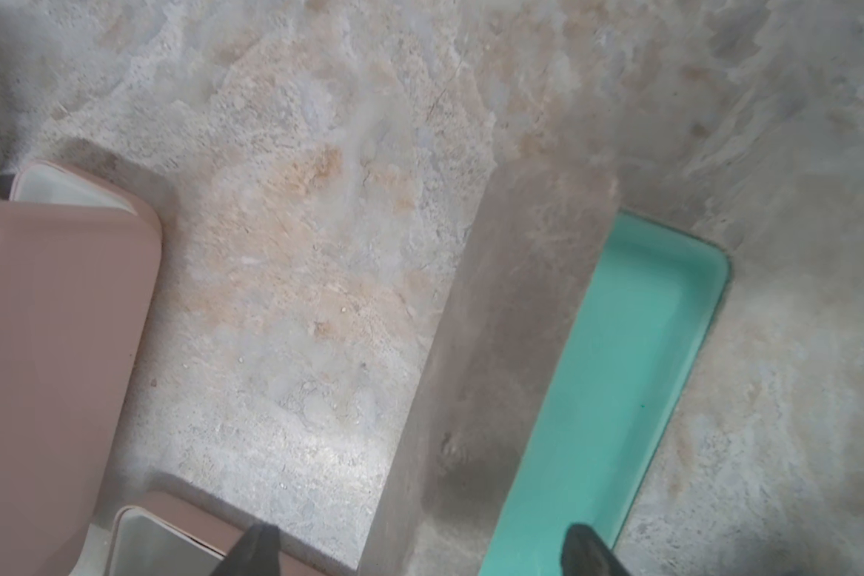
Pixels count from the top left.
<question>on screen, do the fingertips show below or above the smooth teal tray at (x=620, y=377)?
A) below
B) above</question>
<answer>A</answer>
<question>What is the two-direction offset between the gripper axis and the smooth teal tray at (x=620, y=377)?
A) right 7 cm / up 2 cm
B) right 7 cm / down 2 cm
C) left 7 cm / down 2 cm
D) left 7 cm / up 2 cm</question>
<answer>B</answer>
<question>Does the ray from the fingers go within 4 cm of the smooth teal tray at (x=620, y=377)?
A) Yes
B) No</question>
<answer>B</answer>
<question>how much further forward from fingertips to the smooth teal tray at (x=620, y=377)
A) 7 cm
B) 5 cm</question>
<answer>A</answer>
